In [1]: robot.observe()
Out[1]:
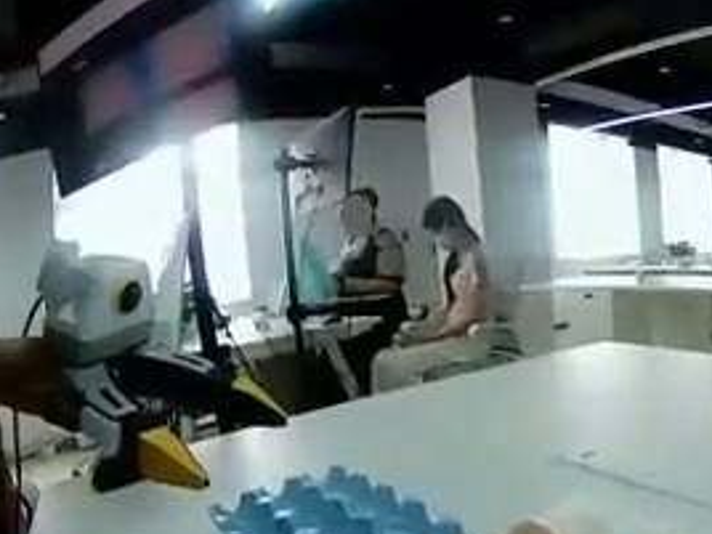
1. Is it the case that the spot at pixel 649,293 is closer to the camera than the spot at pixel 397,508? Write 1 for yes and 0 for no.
0
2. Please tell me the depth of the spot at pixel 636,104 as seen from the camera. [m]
Around 5.69 m.
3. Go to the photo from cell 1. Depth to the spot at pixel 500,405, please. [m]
It's roughly 0.77 m from the lens.
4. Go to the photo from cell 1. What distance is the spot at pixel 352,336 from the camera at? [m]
The camera is 2.54 m from the spot at pixel 352,336.
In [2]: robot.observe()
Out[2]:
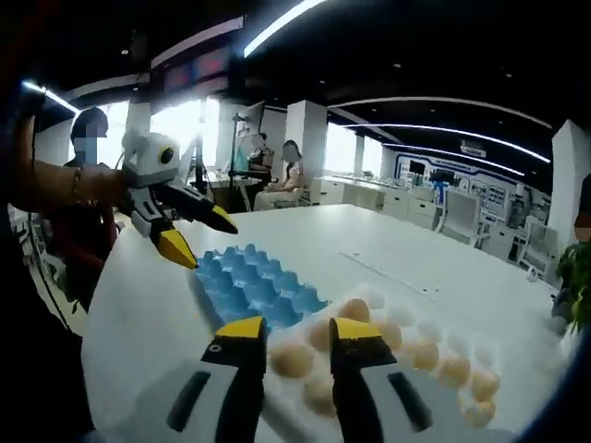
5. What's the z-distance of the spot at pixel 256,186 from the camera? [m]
2.40 m, roughly.
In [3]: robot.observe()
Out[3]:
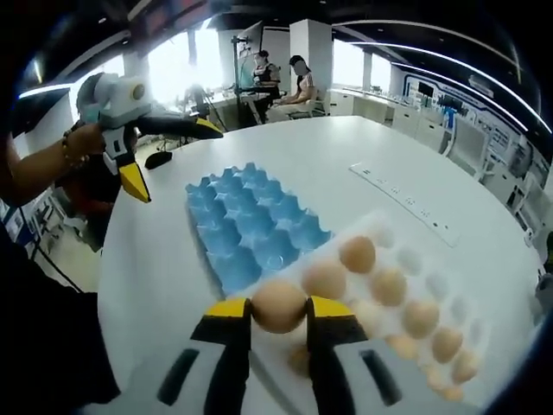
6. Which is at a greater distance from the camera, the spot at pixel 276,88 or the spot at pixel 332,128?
The farther one is the spot at pixel 276,88.
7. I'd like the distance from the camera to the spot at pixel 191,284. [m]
Depth: 0.20 m.
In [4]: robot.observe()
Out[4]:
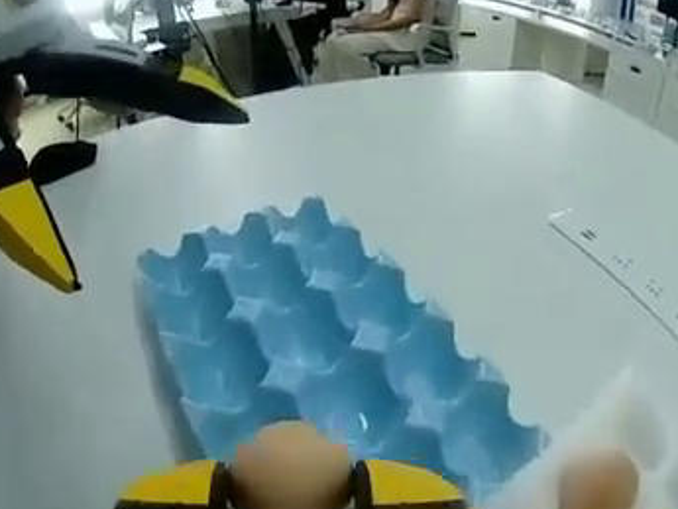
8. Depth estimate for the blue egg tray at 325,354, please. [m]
0.21 m, roughly.
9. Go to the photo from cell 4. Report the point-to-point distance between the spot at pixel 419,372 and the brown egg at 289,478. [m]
Close to 0.12 m.
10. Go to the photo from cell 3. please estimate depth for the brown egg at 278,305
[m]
0.10 m from the camera.
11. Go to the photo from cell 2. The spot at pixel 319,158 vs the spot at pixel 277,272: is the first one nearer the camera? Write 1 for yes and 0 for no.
0
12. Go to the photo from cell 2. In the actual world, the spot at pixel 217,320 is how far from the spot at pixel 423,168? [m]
Straight line: 6.42 m.
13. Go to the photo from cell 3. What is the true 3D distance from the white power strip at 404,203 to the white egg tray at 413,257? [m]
Just about 0.17 m.
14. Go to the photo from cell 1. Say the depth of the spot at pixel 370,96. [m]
Maybe 5.35 m.
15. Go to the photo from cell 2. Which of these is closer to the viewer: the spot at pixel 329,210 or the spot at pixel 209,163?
The spot at pixel 329,210, I think.
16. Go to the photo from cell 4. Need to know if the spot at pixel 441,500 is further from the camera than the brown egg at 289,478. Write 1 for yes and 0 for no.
0
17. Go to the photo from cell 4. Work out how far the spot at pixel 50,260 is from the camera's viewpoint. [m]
The depth is 0.12 m.
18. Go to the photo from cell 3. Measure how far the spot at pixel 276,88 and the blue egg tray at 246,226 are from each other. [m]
I get 2.47 m.
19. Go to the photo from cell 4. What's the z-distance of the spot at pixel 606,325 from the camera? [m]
Somewhere near 0.26 m.
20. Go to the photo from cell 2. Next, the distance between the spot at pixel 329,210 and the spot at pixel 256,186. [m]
About 1.67 m apart.
